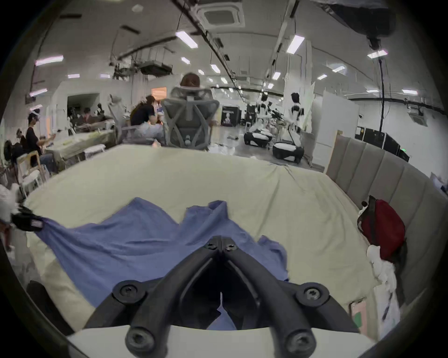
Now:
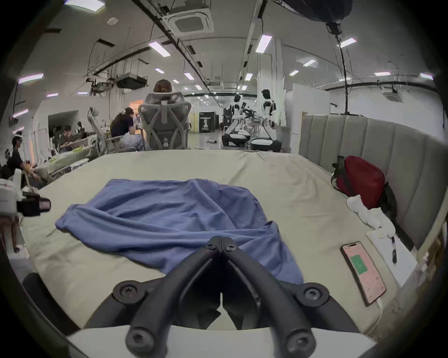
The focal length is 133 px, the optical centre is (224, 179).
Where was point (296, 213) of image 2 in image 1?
[324, 264]
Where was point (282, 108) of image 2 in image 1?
[309, 113]
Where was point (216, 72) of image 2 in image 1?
[243, 67]
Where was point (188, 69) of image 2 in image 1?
[215, 61]
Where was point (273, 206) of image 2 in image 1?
[304, 254]
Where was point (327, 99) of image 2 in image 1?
[357, 111]
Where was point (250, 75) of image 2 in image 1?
[278, 74]
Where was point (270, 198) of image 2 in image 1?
[302, 243]
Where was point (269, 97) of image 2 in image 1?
[297, 101]
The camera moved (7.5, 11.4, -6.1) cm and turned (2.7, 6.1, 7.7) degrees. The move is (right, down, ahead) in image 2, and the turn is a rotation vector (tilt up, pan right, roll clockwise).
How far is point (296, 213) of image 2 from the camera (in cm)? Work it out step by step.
In image 1: (324, 264)
Lens distortion: too large to triangulate
Depth ≈ 32.6 cm
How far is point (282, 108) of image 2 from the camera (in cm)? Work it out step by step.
In image 1: (309, 113)
Lens distortion: too large to triangulate
Depth ≈ 307.8 cm
